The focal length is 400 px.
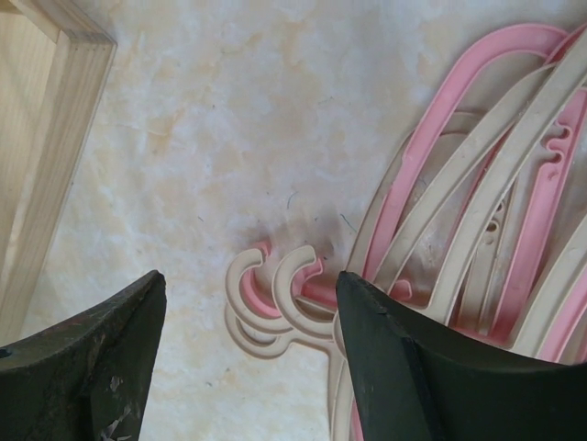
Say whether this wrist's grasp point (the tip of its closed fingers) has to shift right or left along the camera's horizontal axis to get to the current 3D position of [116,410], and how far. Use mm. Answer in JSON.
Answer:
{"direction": "left", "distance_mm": 28}

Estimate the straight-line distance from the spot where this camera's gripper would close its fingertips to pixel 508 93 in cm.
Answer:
18.7

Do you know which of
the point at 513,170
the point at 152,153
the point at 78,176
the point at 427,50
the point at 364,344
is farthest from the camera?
the point at 78,176

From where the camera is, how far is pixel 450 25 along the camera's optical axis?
260 millimetres

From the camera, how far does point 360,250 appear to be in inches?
12.82

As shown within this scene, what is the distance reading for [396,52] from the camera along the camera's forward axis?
0.278m

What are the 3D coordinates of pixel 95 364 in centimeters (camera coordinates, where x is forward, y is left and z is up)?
(8.1, 4.2, -3.1)

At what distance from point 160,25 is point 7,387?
1.200 feet

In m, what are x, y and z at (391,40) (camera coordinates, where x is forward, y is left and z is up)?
(0.277, -0.067, 0.123)

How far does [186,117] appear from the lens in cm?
36.5

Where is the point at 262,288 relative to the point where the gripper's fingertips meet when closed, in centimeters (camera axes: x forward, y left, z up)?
(22.9, 1.5, -4.3)

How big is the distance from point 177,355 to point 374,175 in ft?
1.064

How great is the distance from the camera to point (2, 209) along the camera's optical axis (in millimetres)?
535

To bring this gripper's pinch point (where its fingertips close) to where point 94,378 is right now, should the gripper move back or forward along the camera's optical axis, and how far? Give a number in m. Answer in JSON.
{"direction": "back", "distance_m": 0.068}

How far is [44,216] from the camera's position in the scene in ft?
1.529

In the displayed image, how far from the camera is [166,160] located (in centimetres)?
38.9

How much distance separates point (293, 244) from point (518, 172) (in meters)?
0.182

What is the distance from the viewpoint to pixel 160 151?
390 millimetres

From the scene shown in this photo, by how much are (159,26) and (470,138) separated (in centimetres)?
28.0

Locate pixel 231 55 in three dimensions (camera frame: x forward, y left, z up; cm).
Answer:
(32.9, 5.2, 13.8)

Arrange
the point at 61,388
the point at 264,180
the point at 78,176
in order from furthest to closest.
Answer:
1. the point at 78,176
2. the point at 264,180
3. the point at 61,388

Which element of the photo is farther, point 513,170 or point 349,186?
point 349,186

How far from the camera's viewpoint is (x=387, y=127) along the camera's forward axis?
0.295 metres

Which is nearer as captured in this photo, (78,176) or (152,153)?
(152,153)

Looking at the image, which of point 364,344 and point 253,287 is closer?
point 364,344

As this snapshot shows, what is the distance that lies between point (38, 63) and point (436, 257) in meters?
0.454

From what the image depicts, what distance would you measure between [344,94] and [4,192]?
1.631 feet
